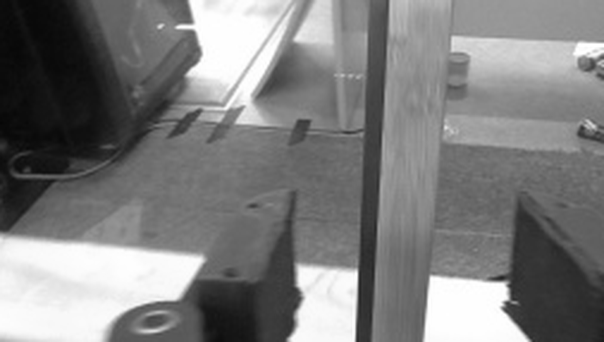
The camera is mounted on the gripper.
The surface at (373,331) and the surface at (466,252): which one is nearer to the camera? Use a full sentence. Between the surface at (373,331) and the surface at (466,252), the lens is nearest to the surface at (373,331).
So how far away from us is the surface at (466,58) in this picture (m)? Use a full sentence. From the lens, the surface at (466,58) is about 1.83 m away.
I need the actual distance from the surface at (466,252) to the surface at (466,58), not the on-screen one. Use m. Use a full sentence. Between the surface at (466,252) and the surface at (466,58), the distance is 0.87 m.
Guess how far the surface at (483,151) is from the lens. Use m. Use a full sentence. The distance between the camera and the surface at (483,151) comes out to 1.54 m.
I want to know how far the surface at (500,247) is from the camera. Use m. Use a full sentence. The range from the camera to the surface at (500,247) is 1.23 m.
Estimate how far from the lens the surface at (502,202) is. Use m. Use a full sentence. Along the camera's viewing axis, the surface at (502,202) is 1.36 m out.
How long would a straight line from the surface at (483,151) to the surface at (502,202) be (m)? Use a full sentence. Taking depth into account, the surface at (483,151) and the surface at (502,202) are 0.23 m apart.
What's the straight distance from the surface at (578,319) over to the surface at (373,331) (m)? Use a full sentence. Measured point to point, the surface at (578,319) and the surface at (373,331) are 0.11 m apart.
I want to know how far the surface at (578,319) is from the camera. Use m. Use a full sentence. The distance from the camera to the surface at (578,319) is 0.07 m.
